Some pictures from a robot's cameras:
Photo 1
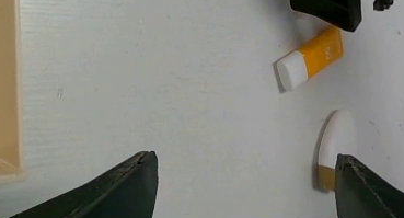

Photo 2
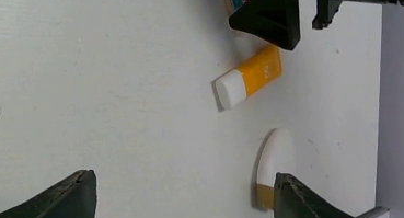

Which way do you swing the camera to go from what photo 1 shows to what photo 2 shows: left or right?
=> Right.
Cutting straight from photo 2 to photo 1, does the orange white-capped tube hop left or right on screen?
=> Right.
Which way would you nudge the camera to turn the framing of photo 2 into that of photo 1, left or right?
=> Left.
